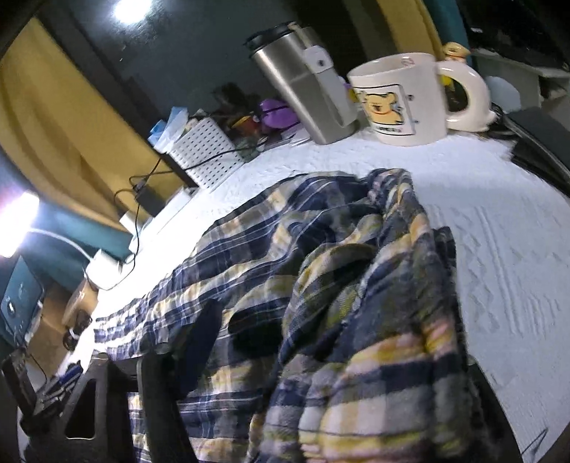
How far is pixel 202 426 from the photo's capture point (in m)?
0.084

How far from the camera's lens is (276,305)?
0.108 meters

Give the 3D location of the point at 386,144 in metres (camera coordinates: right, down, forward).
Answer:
(0.106, -0.094, 0.210)

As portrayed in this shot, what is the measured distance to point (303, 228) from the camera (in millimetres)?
123

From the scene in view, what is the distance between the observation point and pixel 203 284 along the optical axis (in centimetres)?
16.3

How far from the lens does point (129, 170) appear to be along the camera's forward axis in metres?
0.397

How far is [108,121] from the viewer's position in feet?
1.017

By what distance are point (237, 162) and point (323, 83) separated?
0.230 m

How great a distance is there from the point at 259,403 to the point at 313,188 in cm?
12.0

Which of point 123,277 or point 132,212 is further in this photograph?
point 132,212

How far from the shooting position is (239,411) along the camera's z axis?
8.2cm

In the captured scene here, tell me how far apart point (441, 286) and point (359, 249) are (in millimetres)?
41

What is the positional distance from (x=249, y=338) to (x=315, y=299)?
43 mm

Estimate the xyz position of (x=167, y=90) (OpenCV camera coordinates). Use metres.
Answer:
(-0.250, -0.309, 0.370)

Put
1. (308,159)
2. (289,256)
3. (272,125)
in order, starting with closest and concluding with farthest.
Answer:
(289,256) → (308,159) → (272,125)

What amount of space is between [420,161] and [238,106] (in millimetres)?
410

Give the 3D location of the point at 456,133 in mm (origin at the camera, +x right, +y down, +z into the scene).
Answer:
(169, -100, 161)

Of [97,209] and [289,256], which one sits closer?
[289,256]

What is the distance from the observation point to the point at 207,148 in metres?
0.358

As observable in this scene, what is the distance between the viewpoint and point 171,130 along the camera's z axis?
1.037ft

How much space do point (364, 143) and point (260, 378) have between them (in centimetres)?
24.4

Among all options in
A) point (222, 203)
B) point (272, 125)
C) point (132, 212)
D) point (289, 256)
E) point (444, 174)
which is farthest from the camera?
point (132, 212)

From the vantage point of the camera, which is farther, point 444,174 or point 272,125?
point 272,125
